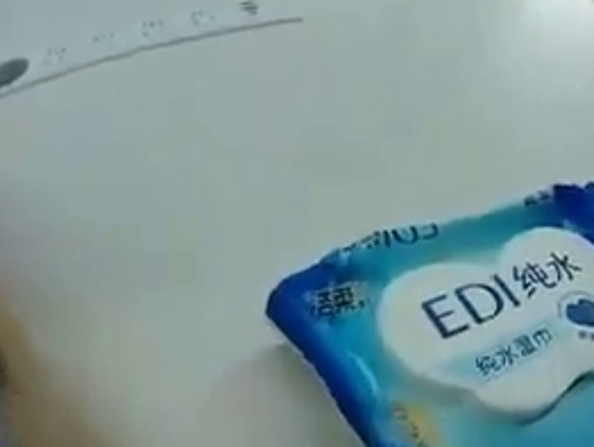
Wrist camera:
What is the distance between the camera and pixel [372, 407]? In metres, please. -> 0.136 m
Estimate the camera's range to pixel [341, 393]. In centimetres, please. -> 14.1 cm
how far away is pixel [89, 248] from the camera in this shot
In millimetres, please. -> 224 mm
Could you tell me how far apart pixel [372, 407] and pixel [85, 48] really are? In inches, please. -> 13.7 in
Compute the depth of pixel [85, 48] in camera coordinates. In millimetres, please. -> 343 mm
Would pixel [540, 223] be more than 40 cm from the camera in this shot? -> No
